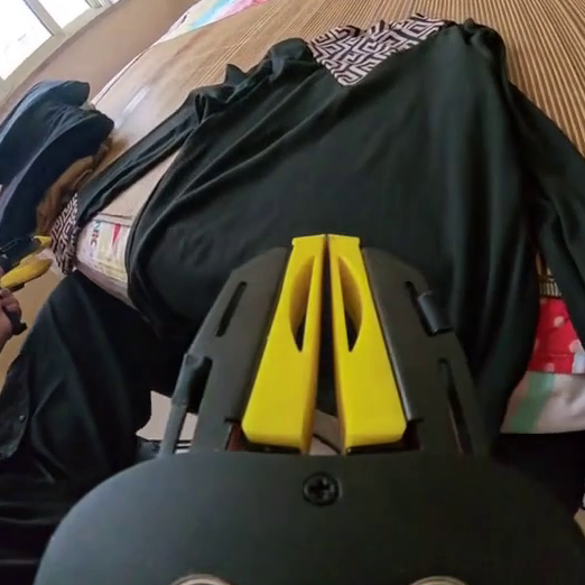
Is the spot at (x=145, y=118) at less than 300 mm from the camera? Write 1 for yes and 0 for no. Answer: 0
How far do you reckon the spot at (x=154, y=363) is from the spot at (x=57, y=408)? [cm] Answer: 22.7 cm
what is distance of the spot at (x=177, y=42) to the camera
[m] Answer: 1.011 m
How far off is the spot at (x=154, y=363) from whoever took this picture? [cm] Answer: 61.9 cm
